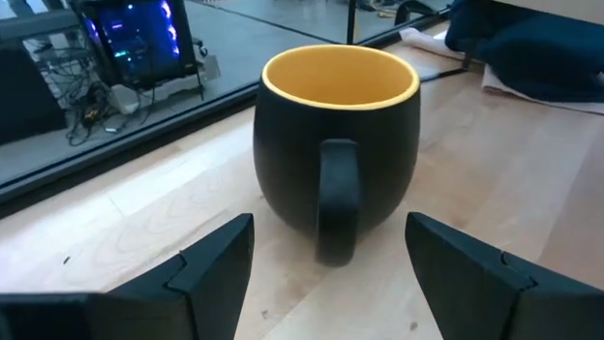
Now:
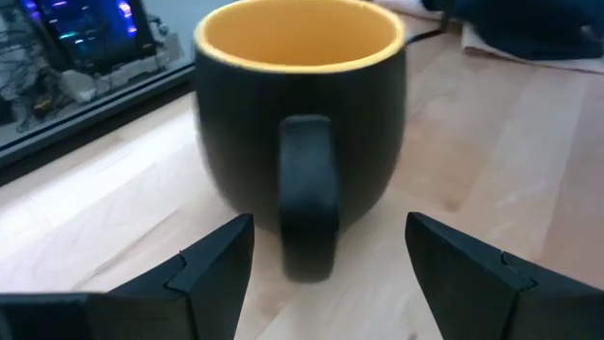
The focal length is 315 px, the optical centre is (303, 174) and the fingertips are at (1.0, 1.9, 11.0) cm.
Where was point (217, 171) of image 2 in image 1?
[266, 178]
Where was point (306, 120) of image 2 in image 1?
[339, 143]
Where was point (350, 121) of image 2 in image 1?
[373, 146]
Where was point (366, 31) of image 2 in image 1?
[389, 78]
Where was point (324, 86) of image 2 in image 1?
[356, 120]
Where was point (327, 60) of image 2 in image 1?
[359, 100]
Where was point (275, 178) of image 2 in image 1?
[316, 186]
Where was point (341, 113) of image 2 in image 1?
[366, 141]
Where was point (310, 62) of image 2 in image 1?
[346, 101]
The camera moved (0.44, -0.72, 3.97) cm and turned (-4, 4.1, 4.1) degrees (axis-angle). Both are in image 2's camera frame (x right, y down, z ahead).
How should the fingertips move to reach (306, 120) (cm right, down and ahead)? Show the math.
In image 1: (339, 143)
Lens distortion: small
Without the rotation = (339, 143) rotated by (4, -4.1, -4.1) degrees = (313, 119)
Disparity in x = 313 - 306 = 7 px, too small to triangulate
Estimated depth ≈ 10.5 cm
Right of the camera = (x - centre x) * depth / focal length = (306 - 303) * 10.5 / 315 = 0.1 cm
Down from the camera = (y - centre y) * depth / focal length = (120 - 174) * 10.5 / 315 = -1.8 cm
From the fingertips = (right, down, depth) - fingertips = (0.1, -1.8, 10.5) - (1.0, 1.9, 11.0) = (-0.9, -3.7, -0.5) cm
Would the fingertips close on that exact spot? no
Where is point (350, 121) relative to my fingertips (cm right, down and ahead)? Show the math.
In image 1: (373, 146)
Lens distortion: small
Without the rotation = (373, 146) rotated by (4, -4.1, -4.1) degrees = (347, 120)
Disparity in x = 347 - 350 = -3 px, too small to triangulate
Estimated depth ≈ 11.2 cm
Right of the camera = (x - centre x) * depth / focal length = (350 - 303) * 11.2 / 315 = 1.7 cm
Down from the camera = (y - centre y) * depth / focal length = (121 - 174) * 11.2 / 315 = -1.9 cm
From the fingertips = (right, down, depth) - fingertips = (1.7, -1.9, 11.2) - (1.0, 1.9, 11.0) = (0.7, -3.8, 0.2) cm
Would the fingertips close on that exact spot? no
